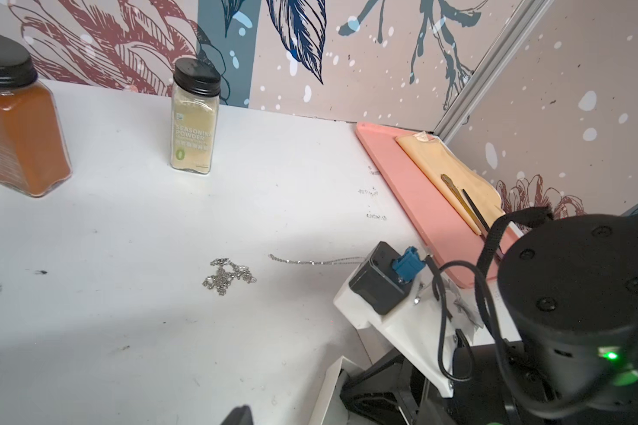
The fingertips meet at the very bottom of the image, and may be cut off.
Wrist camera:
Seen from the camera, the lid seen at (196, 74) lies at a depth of 284 mm.
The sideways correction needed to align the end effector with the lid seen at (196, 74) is 134 mm to the left.
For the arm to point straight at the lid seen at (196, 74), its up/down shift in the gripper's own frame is 106 mm up.
